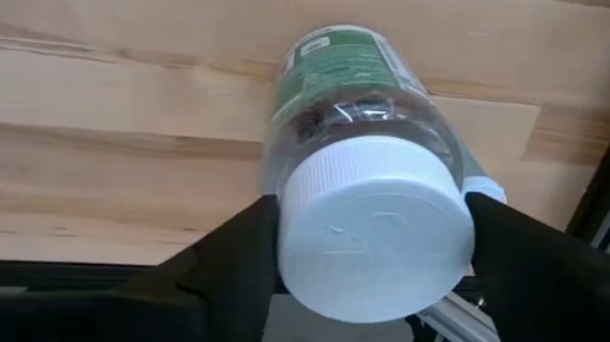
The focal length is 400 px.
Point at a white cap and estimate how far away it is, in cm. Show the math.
Position in the image: (375, 246)
Edges: (280, 229), (472, 229)
Size in pixels = 472 - 280 = 192 px
True size ≈ 4.4 cm
Depth = focal length * true size / size in pixels = 400 * 4.4 / 192 = 9.2 cm
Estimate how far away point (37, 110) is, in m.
0.19
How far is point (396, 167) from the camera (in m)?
0.09
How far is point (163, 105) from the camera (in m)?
0.20
